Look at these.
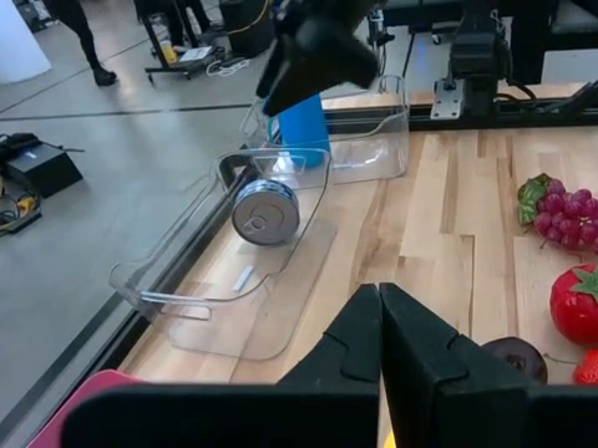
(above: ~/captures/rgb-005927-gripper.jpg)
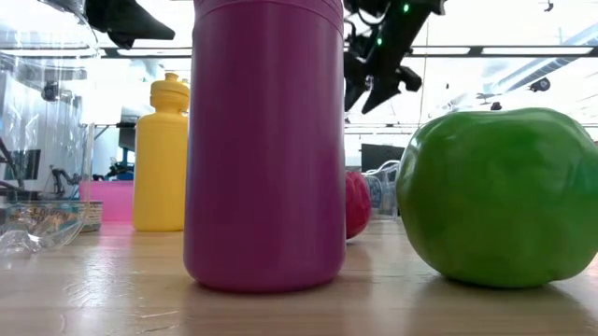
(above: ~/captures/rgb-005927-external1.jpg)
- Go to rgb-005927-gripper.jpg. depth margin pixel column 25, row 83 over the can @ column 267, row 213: 184.9 in
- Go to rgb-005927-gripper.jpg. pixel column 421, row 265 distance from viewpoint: 18.1 in
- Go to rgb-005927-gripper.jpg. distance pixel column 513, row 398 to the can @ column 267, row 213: 19.2 in
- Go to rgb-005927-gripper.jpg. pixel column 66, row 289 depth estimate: 80.3 in
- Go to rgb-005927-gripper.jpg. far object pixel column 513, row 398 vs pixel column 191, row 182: pixel column 191, row 182
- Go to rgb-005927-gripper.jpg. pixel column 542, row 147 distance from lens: 23.3 in
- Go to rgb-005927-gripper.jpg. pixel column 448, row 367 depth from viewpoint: 2.4 in
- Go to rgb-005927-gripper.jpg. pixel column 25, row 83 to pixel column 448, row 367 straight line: 250.3 in
